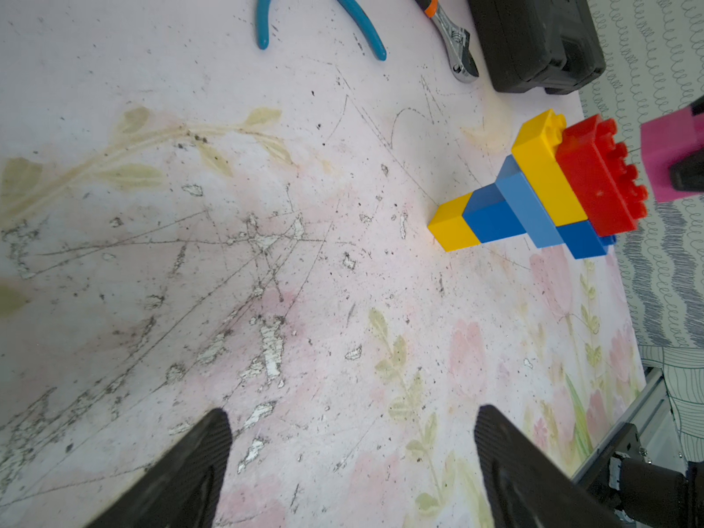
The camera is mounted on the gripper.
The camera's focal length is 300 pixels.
camera to the pink brick seen at [672, 155] distance pls
Tell me briefly.

The depth is 14.5 cm.

distance from camera to the spot at [146, 489]? Tell me briefly.

Close to 6.5 cm.

what is distance between the spot at [350, 324] and the spot at [146, 489]
Tell me briefly.

I'd say 15.9 cm.

Less than 17 cm from the camera: is that where the spot at [353, 291] is?

no

What is the distance between the camera and the spot at [297, 152]? Tell me briefly.

Roughly 21.4 cm from the viewpoint.

How far is the pink brick seen at [672, 155] to the spot at [297, 152]? Tell me briefly.

~21.2 cm

